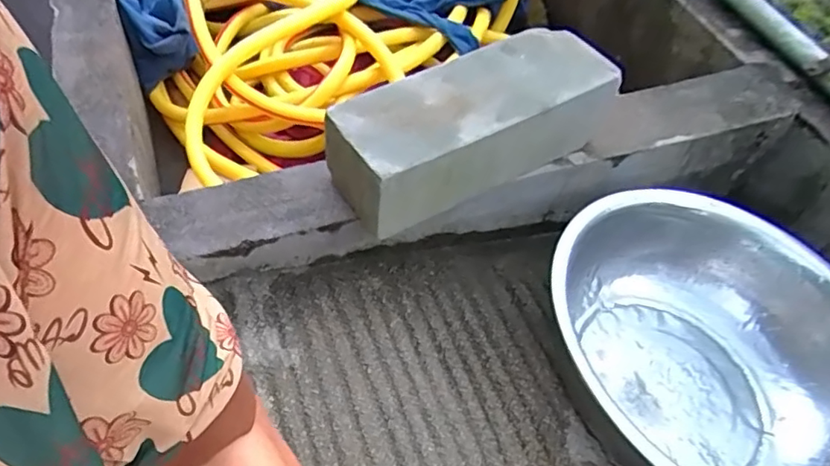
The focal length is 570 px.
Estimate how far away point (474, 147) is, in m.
0.482
